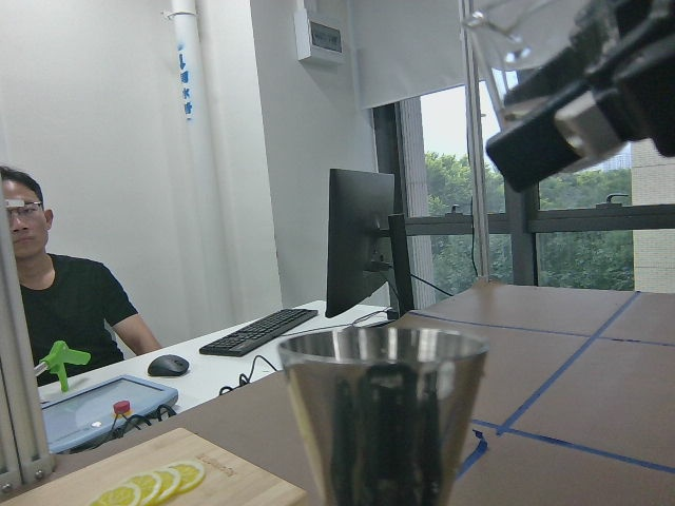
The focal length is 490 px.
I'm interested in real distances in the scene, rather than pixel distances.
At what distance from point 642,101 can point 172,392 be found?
99.4 cm

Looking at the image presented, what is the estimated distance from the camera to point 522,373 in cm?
74.3

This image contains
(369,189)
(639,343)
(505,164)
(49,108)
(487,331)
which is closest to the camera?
(505,164)

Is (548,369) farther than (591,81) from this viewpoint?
Yes

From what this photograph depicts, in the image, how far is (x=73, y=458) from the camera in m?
0.583

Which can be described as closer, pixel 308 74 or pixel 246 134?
pixel 246 134

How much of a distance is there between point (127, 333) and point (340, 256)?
0.854 m

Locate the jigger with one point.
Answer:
(381,410)

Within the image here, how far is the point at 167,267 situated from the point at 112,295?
1.278m

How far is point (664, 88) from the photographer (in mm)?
140

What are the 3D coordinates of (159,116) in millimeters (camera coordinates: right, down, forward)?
(-1009, -789, 2775)

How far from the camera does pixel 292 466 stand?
53.8 centimetres

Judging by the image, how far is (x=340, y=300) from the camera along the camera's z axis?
1078 millimetres

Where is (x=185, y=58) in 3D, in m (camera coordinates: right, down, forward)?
(-0.788, -1.017, 2.525)

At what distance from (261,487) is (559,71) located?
442 millimetres

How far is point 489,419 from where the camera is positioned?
0.607 m

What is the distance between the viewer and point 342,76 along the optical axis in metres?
2.963

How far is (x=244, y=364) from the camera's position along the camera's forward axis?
1228 mm
